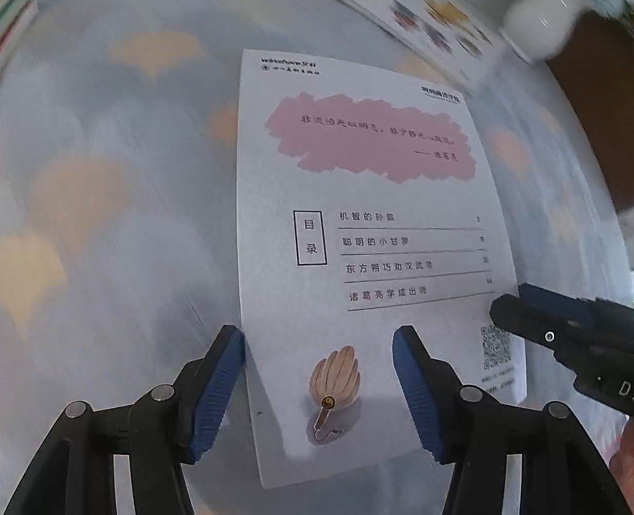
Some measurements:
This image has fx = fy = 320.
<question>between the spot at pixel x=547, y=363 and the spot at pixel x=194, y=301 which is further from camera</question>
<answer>spot at pixel x=547, y=363</answer>
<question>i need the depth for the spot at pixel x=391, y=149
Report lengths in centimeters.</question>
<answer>16.6</answer>
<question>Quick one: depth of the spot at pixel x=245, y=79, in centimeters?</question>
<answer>14.9</answer>
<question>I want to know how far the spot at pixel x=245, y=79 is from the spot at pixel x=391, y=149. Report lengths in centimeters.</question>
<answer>9.0</answer>
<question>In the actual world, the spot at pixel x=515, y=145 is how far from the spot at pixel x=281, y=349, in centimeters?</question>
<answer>25.6</answer>
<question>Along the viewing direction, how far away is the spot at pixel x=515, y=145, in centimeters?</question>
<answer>22.6</answer>
